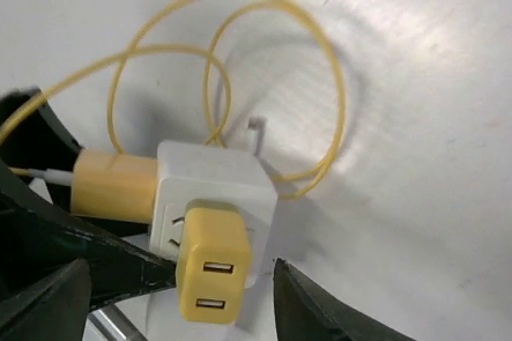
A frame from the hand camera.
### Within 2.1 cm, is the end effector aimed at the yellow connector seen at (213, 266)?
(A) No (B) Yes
(A) No

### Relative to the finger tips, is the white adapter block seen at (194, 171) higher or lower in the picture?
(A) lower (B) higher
(B) higher

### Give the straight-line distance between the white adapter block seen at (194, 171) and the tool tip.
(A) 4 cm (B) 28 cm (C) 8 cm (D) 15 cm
(C) 8 cm

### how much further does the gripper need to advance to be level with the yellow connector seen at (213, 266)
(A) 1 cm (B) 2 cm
(B) 2 cm

